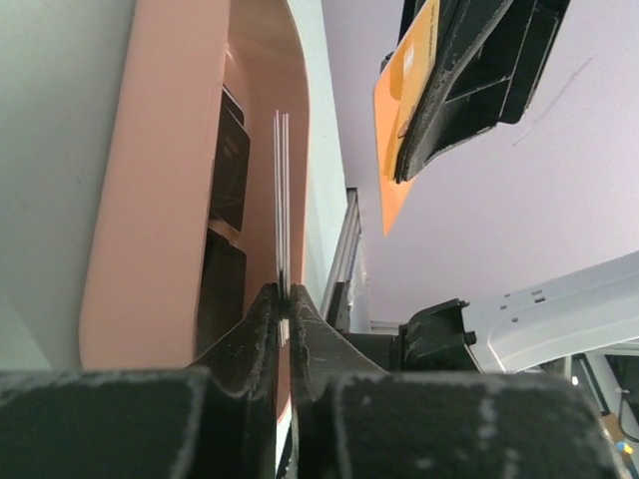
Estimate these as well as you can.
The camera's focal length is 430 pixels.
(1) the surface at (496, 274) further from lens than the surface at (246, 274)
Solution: Yep
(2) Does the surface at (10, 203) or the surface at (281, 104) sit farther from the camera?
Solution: The surface at (281, 104)
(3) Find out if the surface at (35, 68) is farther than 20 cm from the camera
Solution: Nope
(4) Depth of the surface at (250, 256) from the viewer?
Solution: 21.3 cm
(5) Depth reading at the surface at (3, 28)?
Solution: 10.2 cm
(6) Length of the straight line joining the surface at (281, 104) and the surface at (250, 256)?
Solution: 8.4 cm
